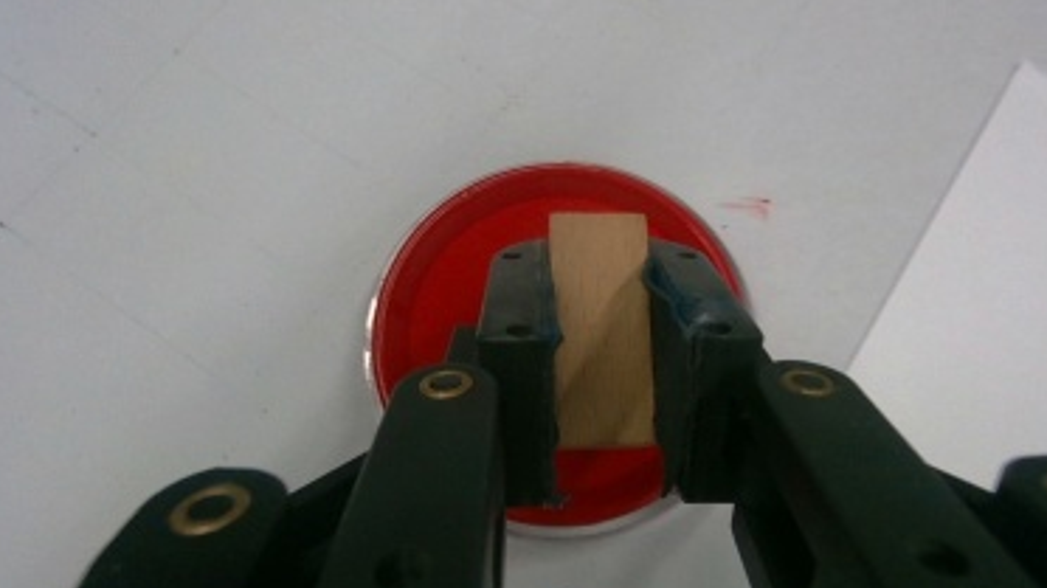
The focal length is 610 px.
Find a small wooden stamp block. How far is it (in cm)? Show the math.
Position in the image: (600, 319)
Edge pixels: (598, 214), (606, 447)
Size in pixels = √((606 - 598)² + (447 - 214)²) = 233 px
Actual size ≈ 3.8 cm
Depth = focal length · actual size / size in pixels = 610 · 3.8 / 233 = 9.9 cm
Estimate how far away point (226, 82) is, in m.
0.156
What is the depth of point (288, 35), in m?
0.160
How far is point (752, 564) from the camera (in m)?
0.078
